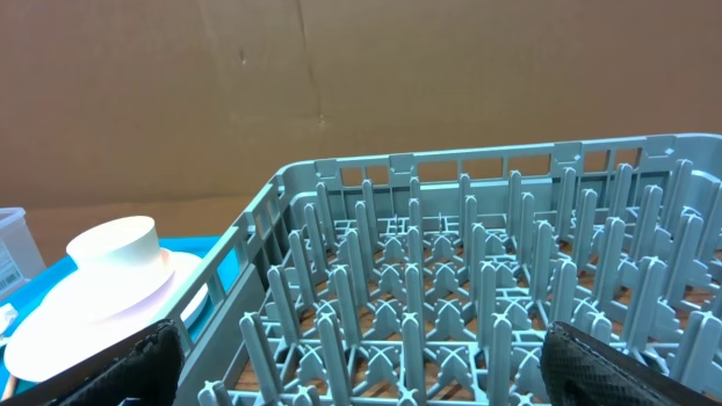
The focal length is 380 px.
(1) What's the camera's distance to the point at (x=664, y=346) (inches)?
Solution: The depth is 11 inches.
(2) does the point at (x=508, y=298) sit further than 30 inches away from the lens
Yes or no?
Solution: no
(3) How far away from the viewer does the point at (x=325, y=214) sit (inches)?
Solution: It's about 18 inches away.
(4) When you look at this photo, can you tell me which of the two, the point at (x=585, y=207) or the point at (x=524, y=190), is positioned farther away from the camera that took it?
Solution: The point at (x=524, y=190), it's more distant.
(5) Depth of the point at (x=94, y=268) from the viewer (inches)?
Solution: That's 14 inches.
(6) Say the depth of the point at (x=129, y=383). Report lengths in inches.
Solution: The depth is 3 inches.
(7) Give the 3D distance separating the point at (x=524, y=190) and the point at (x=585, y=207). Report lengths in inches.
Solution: 3 inches or so.
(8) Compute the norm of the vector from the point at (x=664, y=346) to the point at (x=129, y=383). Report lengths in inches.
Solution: I'd say 13 inches.
